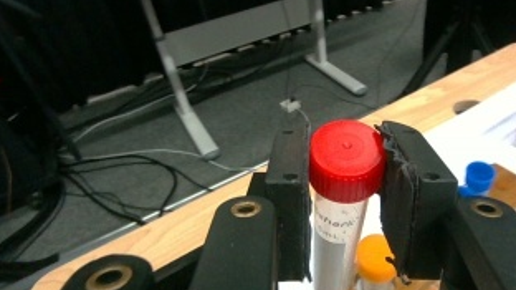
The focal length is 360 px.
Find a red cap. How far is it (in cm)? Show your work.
Position in the image: (346, 161)
Edges: (347, 120), (347, 203)
Span in pixels = 203 - 120 = 83 px
Physical span: about 2.0 cm
Depth = focal length * physical span / span in pixels = 360 * 2.0 / 83 = 8.7 cm
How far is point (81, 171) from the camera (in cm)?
144.6
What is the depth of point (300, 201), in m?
0.07
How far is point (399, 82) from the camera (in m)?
1.75
